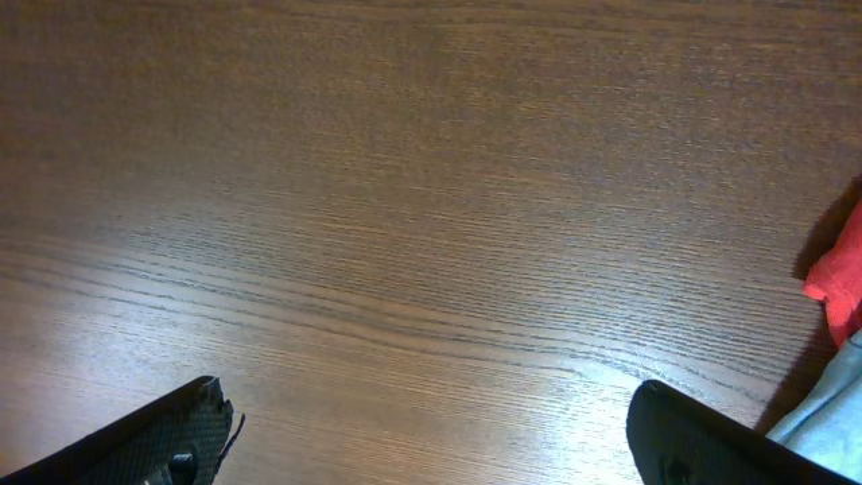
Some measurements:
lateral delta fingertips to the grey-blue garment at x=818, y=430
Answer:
Right: 19.0 centimetres
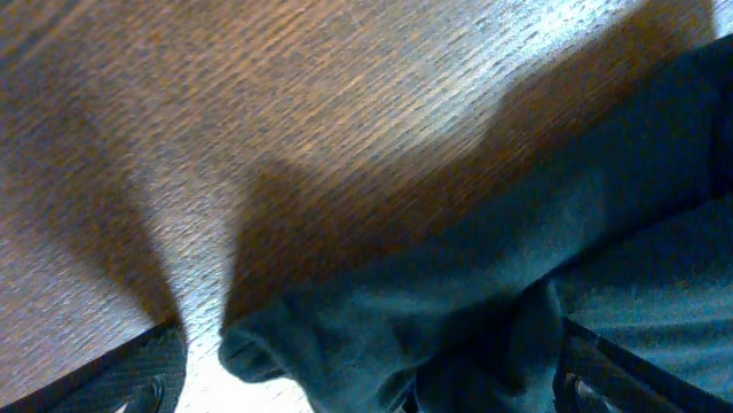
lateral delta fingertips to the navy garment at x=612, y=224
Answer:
Right: 6.4 centimetres
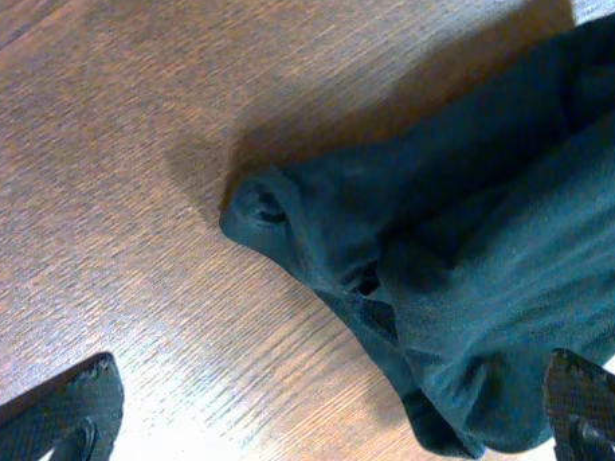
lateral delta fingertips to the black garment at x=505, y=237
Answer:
Right: 5.6 centimetres
